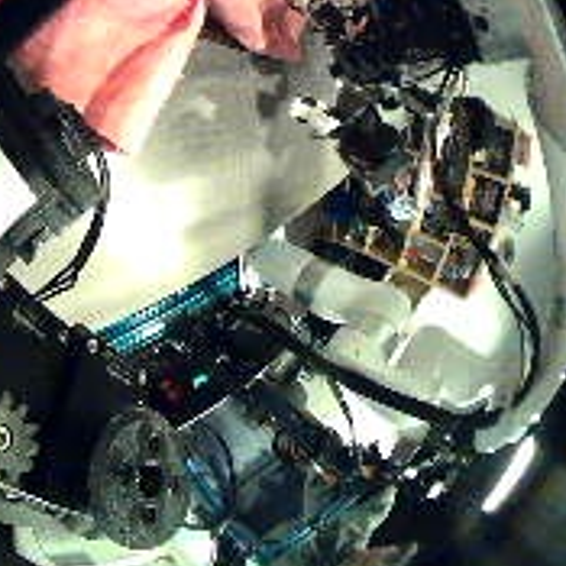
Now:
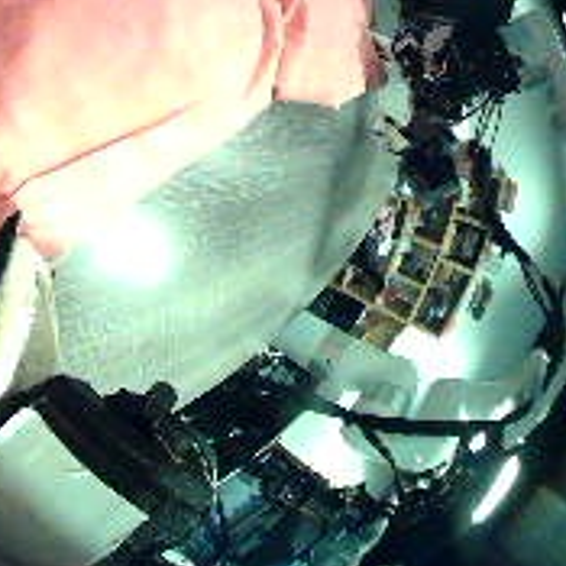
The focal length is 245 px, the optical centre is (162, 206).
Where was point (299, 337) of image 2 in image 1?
[282, 266]
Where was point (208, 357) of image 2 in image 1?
[161, 247]
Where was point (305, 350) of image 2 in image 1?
[288, 278]
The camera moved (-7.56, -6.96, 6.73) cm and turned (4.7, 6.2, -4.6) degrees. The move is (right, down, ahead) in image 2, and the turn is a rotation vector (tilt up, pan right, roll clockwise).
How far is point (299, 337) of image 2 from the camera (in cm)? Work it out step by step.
Same point in image 1: (282, 266)
Lens distortion: too large to triangulate
Estimated depth ≈ 36.4 cm
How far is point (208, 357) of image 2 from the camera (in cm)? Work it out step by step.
Same point in image 1: (161, 247)
Lens distortion: too large to triangulate
Estimated depth ≈ 19.5 cm
